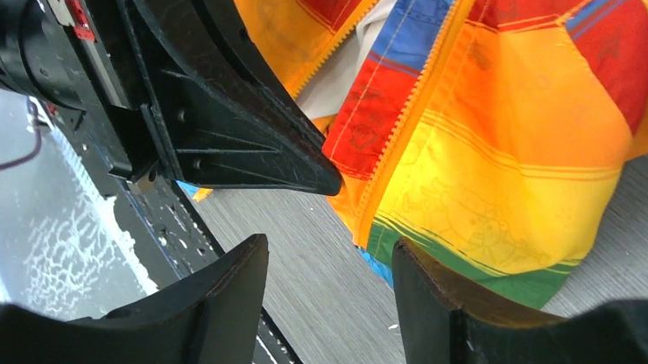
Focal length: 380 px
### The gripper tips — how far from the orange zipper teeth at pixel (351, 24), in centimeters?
15.4 cm.

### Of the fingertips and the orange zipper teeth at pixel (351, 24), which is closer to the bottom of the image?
The fingertips.

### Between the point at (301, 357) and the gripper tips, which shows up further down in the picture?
The point at (301, 357).

